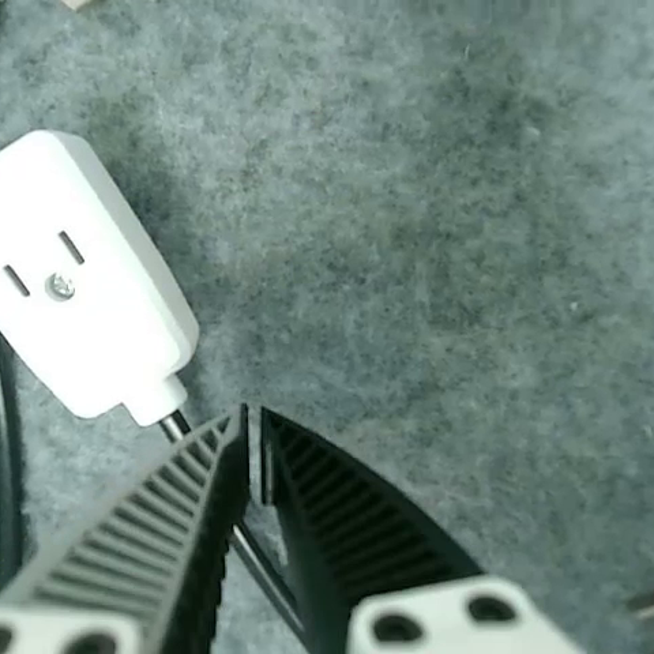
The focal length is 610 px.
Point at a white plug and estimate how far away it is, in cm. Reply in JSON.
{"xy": [37, 230], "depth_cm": 11.0}
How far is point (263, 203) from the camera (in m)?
0.13
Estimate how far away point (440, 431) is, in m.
0.13
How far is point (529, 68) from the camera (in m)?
0.13
